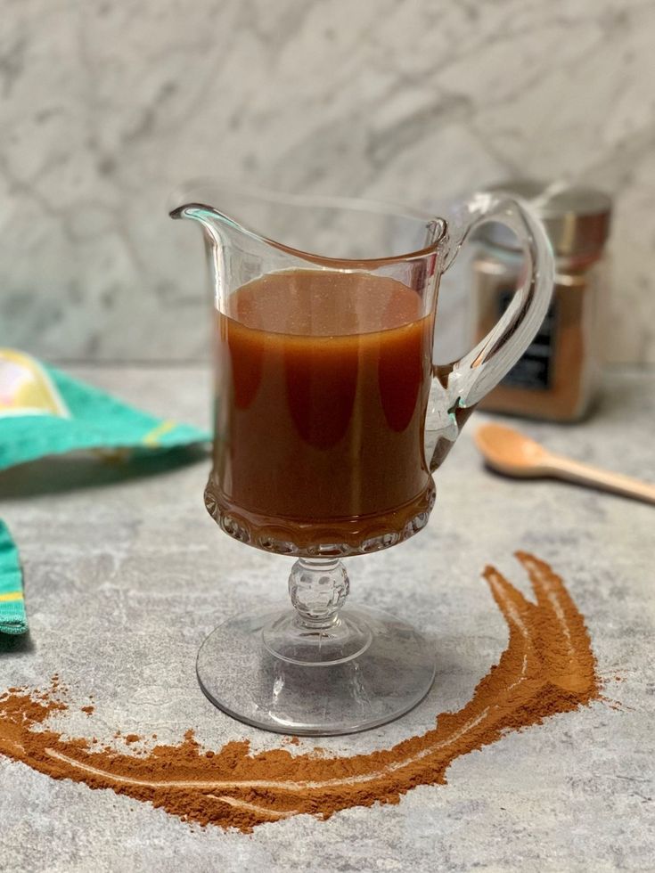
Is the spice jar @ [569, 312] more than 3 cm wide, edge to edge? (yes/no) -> Yes
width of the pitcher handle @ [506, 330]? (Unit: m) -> It's about 0.04 m across.
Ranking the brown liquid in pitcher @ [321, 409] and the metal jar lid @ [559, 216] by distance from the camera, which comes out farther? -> It would be the metal jar lid.
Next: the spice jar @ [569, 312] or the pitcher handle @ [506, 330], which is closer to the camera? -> That's the pitcher handle.
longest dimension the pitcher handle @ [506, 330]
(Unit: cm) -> I make the pitcher handle @ [506, 330] about 10 cm.
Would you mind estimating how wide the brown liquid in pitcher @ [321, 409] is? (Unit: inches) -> Around 3 in across.
